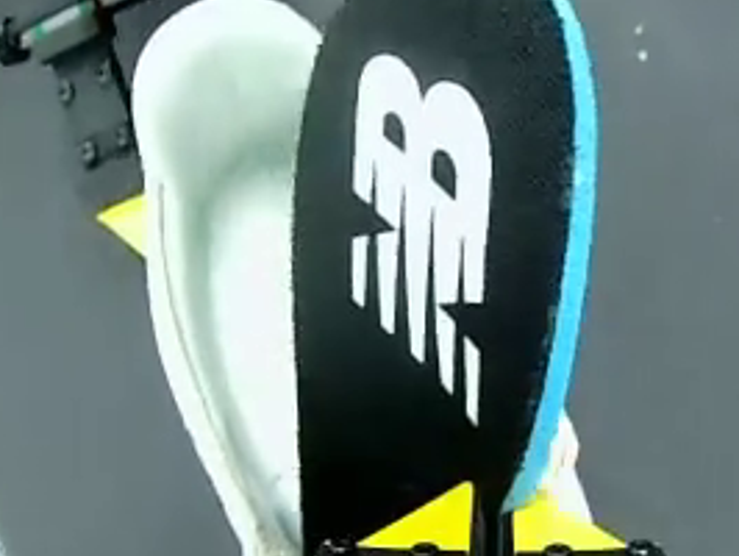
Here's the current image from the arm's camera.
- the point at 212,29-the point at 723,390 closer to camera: the point at 212,29
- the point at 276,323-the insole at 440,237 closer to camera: the insole at 440,237
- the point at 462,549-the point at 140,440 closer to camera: the point at 462,549
